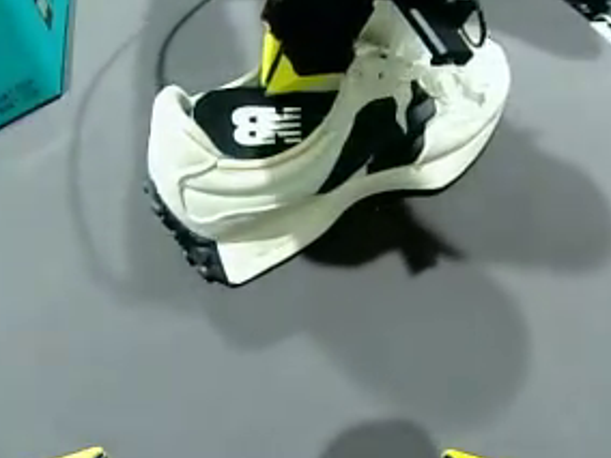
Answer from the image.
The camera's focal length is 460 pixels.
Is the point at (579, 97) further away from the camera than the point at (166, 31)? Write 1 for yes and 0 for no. 0
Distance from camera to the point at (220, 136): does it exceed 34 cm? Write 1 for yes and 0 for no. 0
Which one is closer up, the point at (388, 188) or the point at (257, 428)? the point at (257, 428)
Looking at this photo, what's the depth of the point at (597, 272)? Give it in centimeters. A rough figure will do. 28 cm
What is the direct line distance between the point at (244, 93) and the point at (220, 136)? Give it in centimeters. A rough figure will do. 4 cm
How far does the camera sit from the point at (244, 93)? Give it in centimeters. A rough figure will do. 26 cm
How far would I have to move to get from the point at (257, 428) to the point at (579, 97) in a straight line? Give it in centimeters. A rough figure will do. 40 cm
